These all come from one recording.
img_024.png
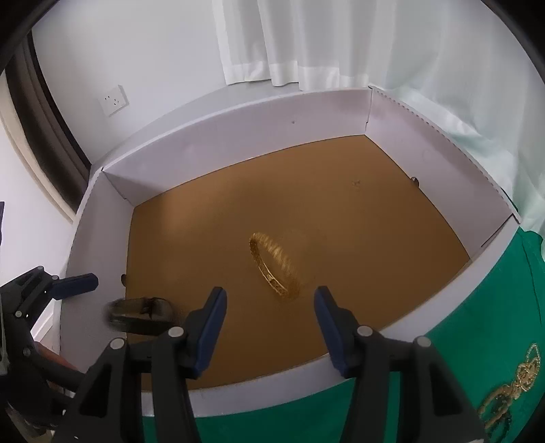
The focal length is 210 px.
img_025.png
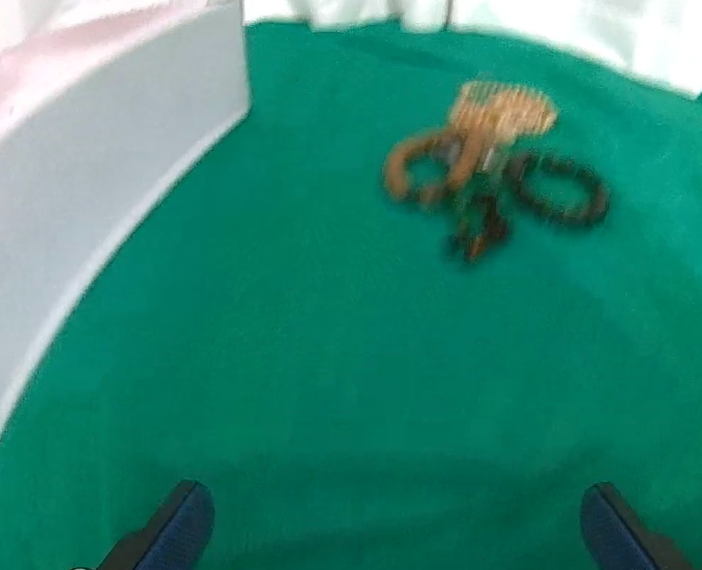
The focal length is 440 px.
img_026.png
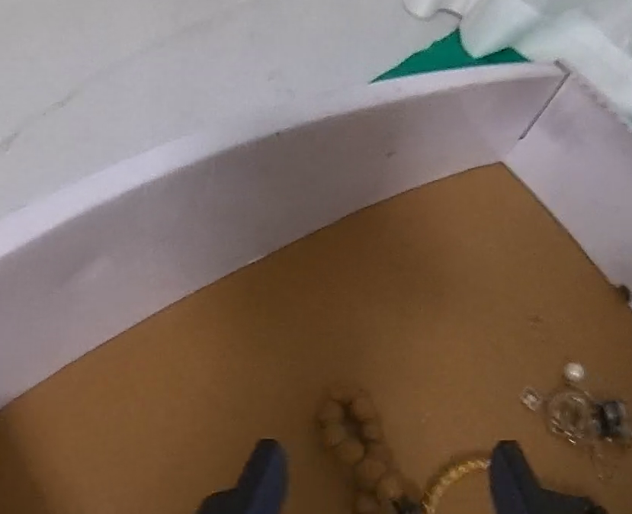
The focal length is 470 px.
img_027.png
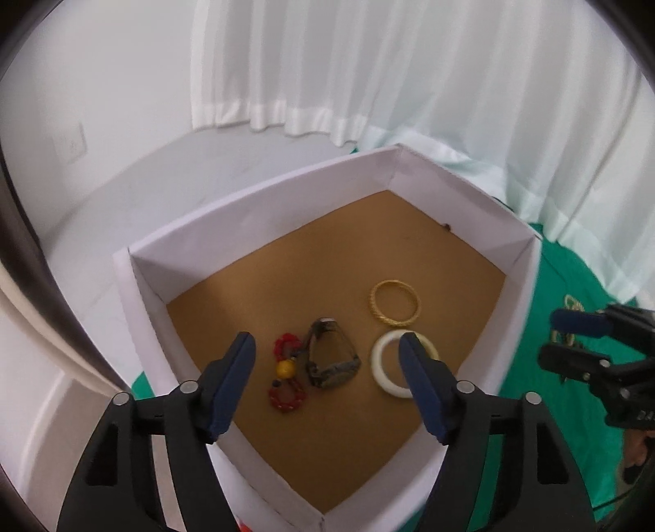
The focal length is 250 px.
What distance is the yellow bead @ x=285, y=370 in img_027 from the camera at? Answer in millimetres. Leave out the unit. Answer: 221
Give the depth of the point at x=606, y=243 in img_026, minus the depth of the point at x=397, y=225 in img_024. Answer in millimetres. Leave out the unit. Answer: 78
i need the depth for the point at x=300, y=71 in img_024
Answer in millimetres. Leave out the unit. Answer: 479
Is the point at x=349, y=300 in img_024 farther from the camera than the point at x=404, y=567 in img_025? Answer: Yes.
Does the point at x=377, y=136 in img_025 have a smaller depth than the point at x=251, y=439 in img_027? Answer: No.
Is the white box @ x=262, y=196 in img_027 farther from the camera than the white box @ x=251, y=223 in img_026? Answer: Yes.
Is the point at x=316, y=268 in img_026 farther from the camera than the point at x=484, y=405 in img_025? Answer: Yes.
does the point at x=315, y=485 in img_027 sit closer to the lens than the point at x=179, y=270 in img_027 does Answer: Yes.
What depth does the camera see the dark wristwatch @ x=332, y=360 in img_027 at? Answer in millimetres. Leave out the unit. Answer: 246
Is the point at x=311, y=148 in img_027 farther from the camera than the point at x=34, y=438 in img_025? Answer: Yes.
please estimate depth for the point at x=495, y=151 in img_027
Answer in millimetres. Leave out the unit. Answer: 471
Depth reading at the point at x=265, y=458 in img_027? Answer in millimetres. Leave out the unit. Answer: 175
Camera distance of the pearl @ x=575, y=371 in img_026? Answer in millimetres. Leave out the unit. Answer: 243
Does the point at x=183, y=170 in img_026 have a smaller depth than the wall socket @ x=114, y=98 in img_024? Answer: Yes.
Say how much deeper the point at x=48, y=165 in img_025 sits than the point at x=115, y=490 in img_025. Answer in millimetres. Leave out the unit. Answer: 23
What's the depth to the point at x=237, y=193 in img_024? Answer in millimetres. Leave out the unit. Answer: 277
